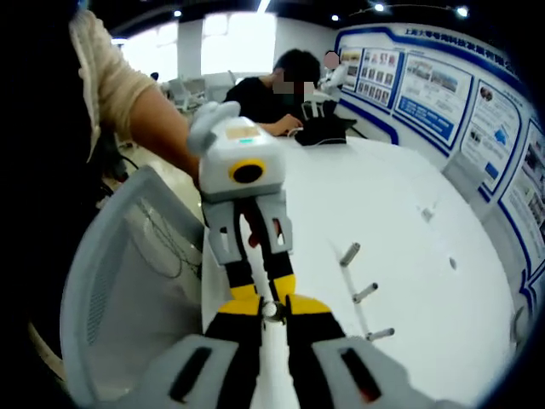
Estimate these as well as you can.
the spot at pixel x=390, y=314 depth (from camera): 22.1 cm.
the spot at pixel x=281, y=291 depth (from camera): 14.6 cm.
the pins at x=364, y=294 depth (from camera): 22.0 cm.
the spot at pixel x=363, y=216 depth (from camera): 38.0 cm.
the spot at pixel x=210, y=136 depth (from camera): 12.6 cm.
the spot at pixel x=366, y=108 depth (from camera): 261.0 cm.
